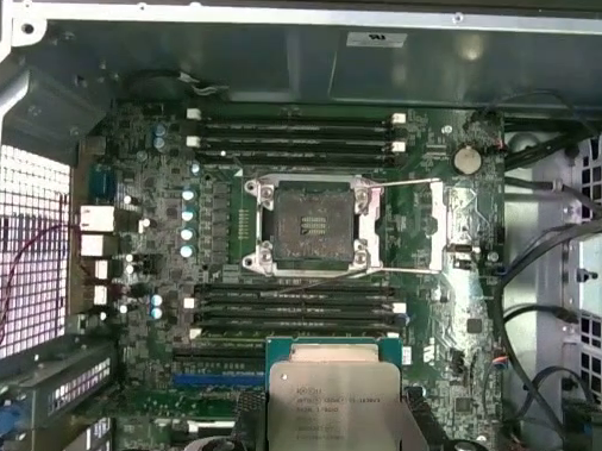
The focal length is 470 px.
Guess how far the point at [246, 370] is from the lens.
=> 34.6 centimetres.
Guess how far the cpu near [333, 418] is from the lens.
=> 15.1 centimetres.
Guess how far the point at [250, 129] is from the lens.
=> 35.0 centimetres.
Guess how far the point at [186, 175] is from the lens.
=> 35.1 centimetres.
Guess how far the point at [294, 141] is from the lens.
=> 35.1 centimetres.
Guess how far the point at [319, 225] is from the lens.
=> 34.9 centimetres.
